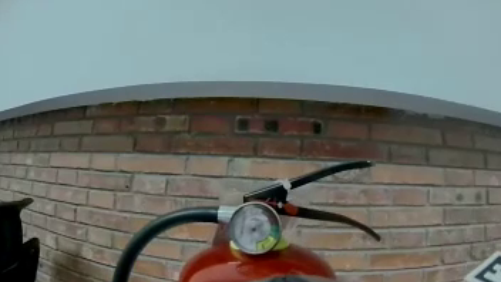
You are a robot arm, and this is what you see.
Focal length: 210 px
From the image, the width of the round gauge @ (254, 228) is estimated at 1.4 in.
